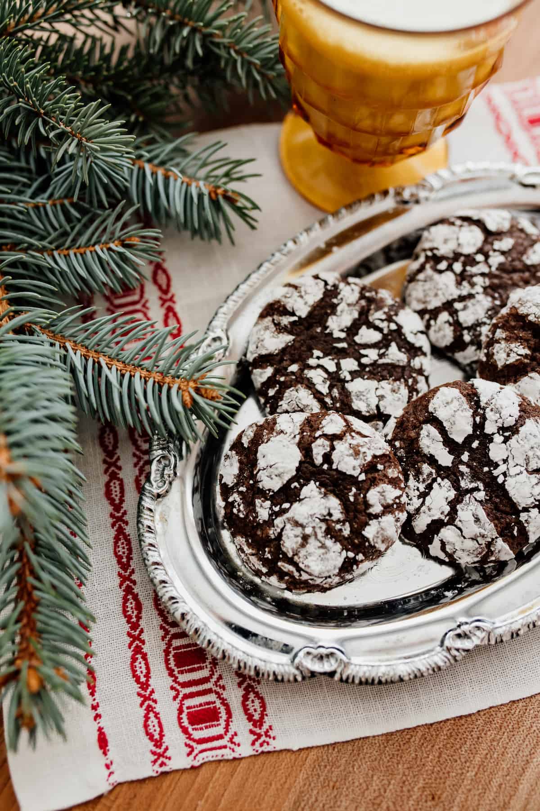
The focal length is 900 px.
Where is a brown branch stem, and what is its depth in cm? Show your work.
Location: (136, 370)
Edge pixels: (29, 326), (220, 399)
Apparent size = √((220 - 29)² + (399 - 326)²) = 204 px
Actual size ≈ 6.9 cm
Distance from the camera = focal length · actual size / apparent size = 900 · 6.9 / 204 = 30.4 cm
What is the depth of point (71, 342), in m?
0.316
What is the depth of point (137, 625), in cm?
33.6
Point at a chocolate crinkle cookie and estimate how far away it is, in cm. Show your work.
Location: (310, 498)
Edge pixels: (219, 489), (404, 508)
Apparent size = √((404 - 219)² + (508 - 489)²) = 186 px
Actual size ≈ 6.5 cm
Distance from the camera = focal length · actual size / apparent size = 900 · 6.5 / 186 = 31.5 cm
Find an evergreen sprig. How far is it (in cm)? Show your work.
Location: (139, 374)
Edge pixels: (32, 324), (230, 417)
Apparent size = √((230 - 32)² + (417 - 324)²) = 219 px
Actual size ≈ 7.6 cm
Distance from the camera = focal length · actual size / apparent size = 900 · 7.6 / 219 = 31.2 cm
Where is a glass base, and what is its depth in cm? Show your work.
Location: (342, 172)
Edge pixels: (281, 161), (443, 167)
Apparent size = √((443 - 281)² + (167 - 161)²) = 162 px
Actual size ≈ 7.3 cm
Distance from the camera = focal length · actual size / apparent size = 900 · 7.3 / 162 = 40.6 cm
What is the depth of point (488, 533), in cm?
32.0
